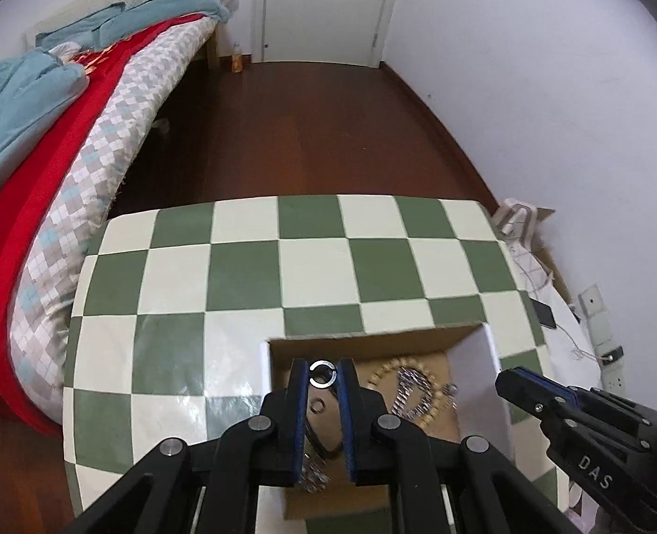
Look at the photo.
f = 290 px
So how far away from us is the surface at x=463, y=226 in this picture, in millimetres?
371 millimetres.
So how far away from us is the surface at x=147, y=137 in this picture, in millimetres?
1079 millimetres.
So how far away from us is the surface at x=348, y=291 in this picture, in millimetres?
291 millimetres.
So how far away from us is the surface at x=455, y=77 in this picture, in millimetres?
1104 millimetres.
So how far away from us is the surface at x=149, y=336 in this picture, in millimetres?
234 millimetres.
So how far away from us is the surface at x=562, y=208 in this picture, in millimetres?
699 millimetres.
